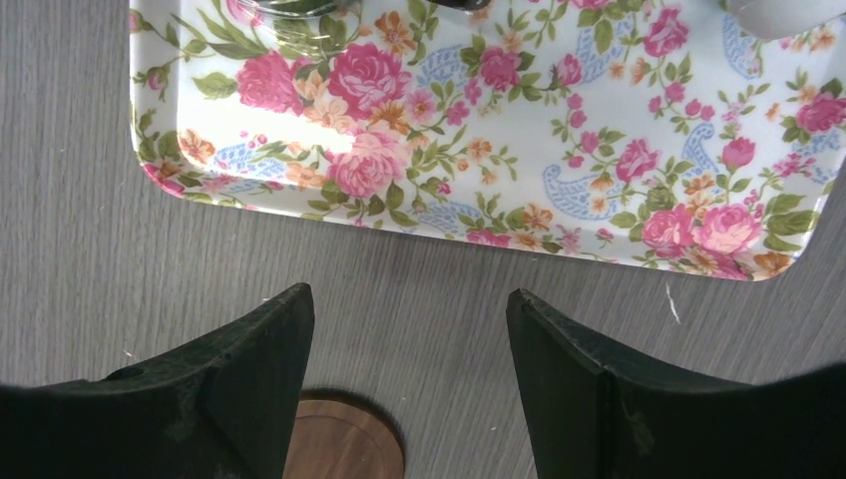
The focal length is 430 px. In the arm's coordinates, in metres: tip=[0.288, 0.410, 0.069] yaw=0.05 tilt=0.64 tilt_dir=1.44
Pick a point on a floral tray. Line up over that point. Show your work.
Floral tray: pixel (583, 129)
Where the gripper would land: (395, 255)
Offset right in the image ~ 0.083 m
Offset up in the image ~ 0.057 m
Image right, in the arm's axes = (cos(yaw), sin(yaw)) = (cos(0.05), sin(0.05)) = (0.999, 0.050)
Image up, in the arm's axes = (-sin(yaw), cos(yaw)) = (-0.050, 0.999)
Move = offset right * image right + offset up * image up = 0.083 * (0.999, 0.050) + 0.057 * (-0.050, 0.999) = (0.080, 0.061) m
Goal = tip + move = (0.288, 0.410) + (0.080, 0.061) = (0.368, 0.471) m
Distance to move = sqrt(0.080**2 + 0.061**2) = 0.101 m
Lined up before the move (within 0.02 m)? 0.101 >= 0.02, so no
